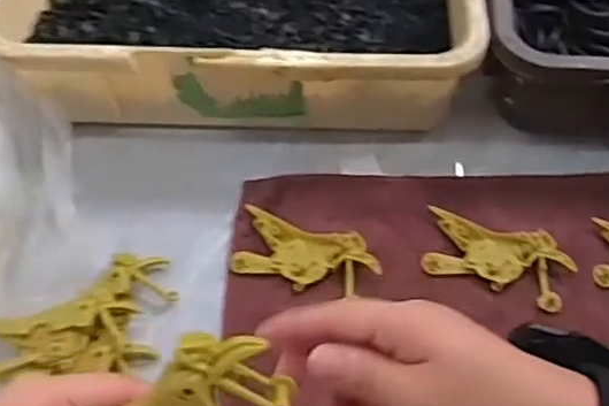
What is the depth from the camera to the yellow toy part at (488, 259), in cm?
53.7
